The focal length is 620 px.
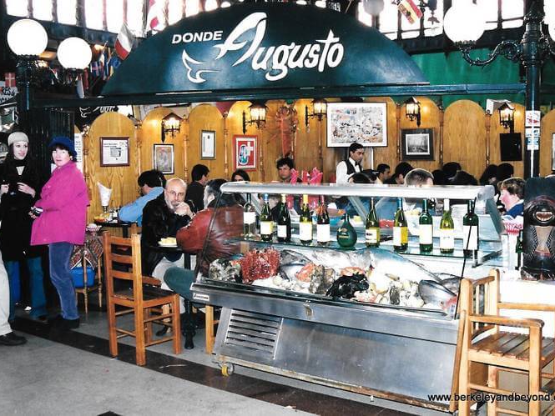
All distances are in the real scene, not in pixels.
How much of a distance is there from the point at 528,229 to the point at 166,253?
323 cm

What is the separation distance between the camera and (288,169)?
8.61 m

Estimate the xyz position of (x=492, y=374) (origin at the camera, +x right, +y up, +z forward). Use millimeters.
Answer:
(1303, -1010, 3784)

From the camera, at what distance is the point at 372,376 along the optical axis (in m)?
4.02

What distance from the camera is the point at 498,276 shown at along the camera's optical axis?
12.3ft

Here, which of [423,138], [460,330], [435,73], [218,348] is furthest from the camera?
[435,73]

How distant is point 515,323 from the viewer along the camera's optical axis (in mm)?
3250

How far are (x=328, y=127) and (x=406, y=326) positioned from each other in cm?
1095

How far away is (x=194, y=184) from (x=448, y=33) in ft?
14.7

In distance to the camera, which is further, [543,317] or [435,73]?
[435,73]

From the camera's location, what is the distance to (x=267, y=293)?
4.47 m

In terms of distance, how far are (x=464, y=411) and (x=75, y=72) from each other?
5900 mm

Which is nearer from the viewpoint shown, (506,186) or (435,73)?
(506,186)

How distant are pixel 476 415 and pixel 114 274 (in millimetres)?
2988

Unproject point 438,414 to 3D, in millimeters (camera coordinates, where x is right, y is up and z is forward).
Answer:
(1046, -1345, 4062)

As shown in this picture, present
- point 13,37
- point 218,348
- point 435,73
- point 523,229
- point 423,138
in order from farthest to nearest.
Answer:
point 435,73 > point 423,138 > point 13,37 > point 218,348 > point 523,229

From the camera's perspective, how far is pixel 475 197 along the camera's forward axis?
3.71 m

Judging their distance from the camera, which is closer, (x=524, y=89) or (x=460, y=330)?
(x=460, y=330)

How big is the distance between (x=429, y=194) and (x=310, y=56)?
8.29 ft

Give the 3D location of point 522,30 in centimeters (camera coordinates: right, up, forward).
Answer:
(598, 435, 1529)

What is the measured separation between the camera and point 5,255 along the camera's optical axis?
633 cm

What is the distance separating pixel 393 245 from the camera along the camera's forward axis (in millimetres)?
4401

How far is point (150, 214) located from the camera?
5801mm
